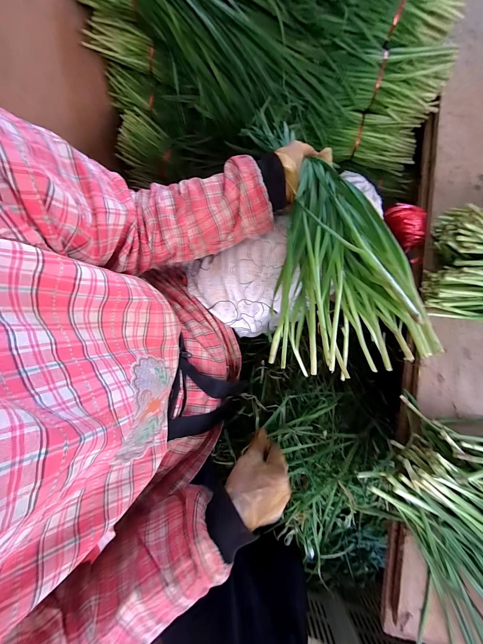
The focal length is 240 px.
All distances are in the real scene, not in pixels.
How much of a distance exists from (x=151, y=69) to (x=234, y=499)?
757 mm

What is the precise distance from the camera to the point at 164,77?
478 mm

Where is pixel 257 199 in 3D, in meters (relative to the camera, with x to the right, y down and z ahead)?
(0.020, -0.152, 0.300)

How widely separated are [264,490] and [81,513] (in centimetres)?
18.0

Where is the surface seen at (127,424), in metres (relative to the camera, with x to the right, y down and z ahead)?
(-0.092, 0.082, 0.195)

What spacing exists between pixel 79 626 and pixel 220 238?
1.433 ft

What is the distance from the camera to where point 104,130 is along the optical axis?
0.540m

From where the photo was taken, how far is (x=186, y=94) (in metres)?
0.470

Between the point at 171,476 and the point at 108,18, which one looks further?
the point at 108,18

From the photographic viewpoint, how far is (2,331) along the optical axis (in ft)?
0.476

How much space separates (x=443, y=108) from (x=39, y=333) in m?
0.690

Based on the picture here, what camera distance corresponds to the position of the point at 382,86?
44.1cm

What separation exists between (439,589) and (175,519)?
0.352 meters

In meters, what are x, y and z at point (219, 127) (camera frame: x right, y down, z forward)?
(-0.045, -0.396, 0.490)

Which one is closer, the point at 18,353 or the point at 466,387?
the point at 18,353

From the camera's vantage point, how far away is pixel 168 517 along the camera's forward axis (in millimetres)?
291

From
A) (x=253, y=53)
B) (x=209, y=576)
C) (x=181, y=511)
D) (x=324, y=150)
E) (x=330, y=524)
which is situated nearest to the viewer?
(x=209, y=576)

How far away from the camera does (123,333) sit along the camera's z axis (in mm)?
237

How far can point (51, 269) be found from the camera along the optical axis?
165 millimetres

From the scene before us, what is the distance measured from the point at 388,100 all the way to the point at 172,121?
42.7 centimetres

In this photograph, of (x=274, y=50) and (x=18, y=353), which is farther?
(x=274, y=50)

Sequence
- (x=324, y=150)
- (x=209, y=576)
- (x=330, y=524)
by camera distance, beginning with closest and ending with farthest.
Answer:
(x=209, y=576)
(x=324, y=150)
(x=330, y=524)

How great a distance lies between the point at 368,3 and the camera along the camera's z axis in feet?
1.360
